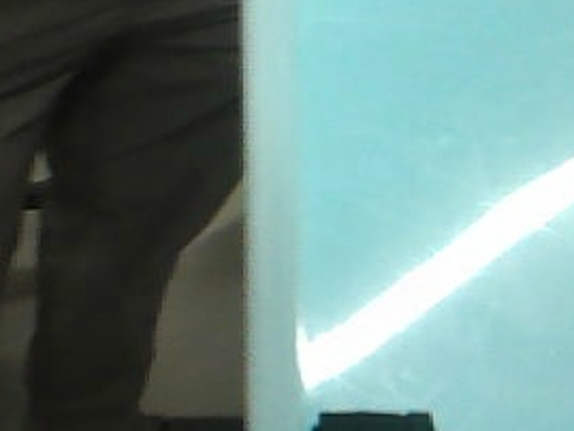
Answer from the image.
> What depth does the camera see the surface at 308,203 at (inches)? Reply in plain English.
8.2 inches, roughly.
> Could you check if the surface at 519,387 is closer to the camera than 16 inches? (Y/N)
Y
> Please report the distance between the lens and the surface at 440,199. Answer in inches. Reply in plain English.
I'd estimate 8.1 inches.
> Next, the distance between the surface at 572,395 and the surface at 308,203. Answer in inches. Reply in plain English.
Roughly 2.4 inches in a straight line.
> Need depth of the surface at 393,122 from the camera. Answer in inches. Reply in plain English.
I'd estimate 8.3 inches.
> i need the depth for the surface at 336,350
Answer in inches. Reply in plain English.
About 7.6 inches.
> What depth would a depth sensor at the camera report for the surface at 312,393 (inches)? Reply in plain English.
It's roughly 7.4 inches from the lens.
